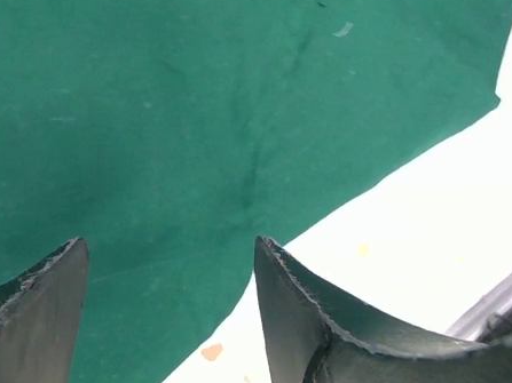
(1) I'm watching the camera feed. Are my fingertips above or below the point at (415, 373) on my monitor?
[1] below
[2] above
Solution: 2
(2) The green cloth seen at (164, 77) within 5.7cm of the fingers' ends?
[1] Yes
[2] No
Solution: 2
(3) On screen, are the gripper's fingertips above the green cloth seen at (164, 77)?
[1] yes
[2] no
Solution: 2
